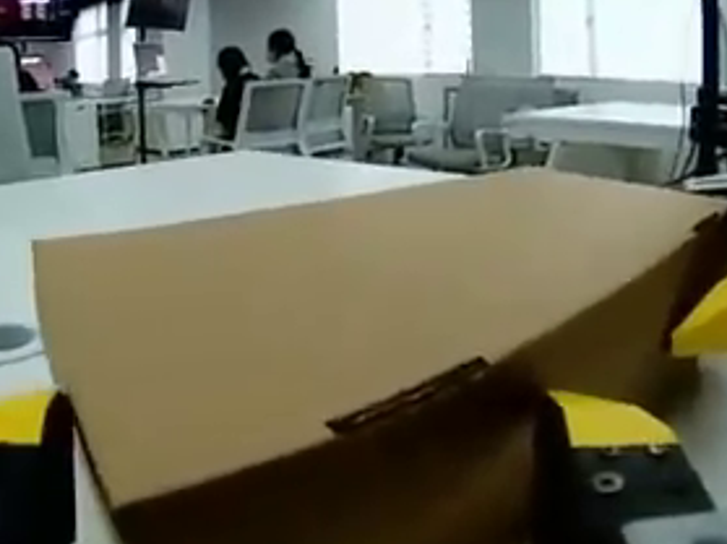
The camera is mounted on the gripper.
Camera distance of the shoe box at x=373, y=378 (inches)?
About 4.4 in from the camera.
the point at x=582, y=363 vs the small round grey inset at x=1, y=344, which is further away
The small round grey inset at x=1, y=344 is further.
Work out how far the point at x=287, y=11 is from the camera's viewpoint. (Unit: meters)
It's about 5.543 m away.
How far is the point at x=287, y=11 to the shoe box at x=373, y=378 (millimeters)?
I get 6201 mm.
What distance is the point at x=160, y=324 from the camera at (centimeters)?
About 12.9 cm.
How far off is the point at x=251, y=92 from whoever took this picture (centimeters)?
It's about 286.4 cm away.
